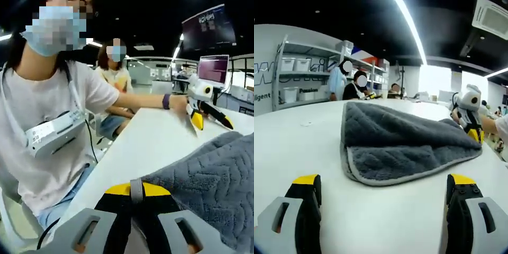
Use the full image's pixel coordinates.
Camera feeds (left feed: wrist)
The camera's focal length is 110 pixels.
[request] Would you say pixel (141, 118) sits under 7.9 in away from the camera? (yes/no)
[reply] No
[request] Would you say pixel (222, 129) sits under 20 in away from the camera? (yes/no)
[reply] Yes
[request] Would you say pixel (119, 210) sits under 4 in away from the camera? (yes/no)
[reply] Yes
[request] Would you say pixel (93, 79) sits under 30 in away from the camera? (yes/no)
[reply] Yes
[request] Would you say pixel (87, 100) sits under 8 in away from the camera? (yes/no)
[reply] No
